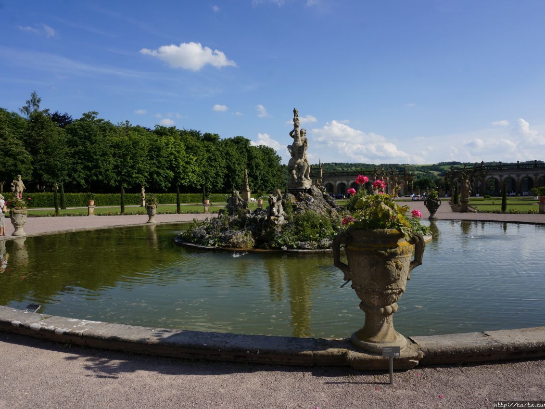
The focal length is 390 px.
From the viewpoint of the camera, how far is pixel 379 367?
13.8ft

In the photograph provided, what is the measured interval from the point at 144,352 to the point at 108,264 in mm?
7368

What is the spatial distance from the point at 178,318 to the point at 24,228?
19.1 meters

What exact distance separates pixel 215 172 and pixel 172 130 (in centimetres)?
1404

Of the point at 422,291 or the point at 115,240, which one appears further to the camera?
the point at 115,240

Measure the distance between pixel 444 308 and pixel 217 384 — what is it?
14.7 ft

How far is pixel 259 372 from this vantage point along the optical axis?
4.21m

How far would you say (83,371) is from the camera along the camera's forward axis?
4.29 meters

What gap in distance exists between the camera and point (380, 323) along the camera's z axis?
4378 mm

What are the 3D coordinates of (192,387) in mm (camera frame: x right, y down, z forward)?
(-807, 1843, 3890)

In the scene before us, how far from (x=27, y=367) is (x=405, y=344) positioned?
4.33 m

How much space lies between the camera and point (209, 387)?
3.89 metres

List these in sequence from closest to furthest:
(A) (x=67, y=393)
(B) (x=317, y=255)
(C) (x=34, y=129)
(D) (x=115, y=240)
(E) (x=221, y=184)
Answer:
(A) (x=67, y=393) → (B) (x=317, y=255) → (D) (x=115, y=240) → (C) (x=34, y=129) → (E) (x=221, y=184)

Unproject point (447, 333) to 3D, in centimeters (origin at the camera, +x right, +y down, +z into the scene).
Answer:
(248, 184, 555)

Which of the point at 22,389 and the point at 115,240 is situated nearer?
the point at 22,389

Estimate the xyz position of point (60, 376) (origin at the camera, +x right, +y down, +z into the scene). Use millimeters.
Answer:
(-2296, 1866, 4154)

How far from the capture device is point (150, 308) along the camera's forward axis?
6914mm

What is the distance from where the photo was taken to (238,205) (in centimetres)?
1852

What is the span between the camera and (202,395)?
146 inches

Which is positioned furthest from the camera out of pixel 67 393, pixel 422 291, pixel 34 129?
pixel 34 129

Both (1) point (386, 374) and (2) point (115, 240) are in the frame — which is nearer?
(1) point (386, 374)

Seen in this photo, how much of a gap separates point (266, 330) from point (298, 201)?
1186 centimetres

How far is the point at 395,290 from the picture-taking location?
4.24m
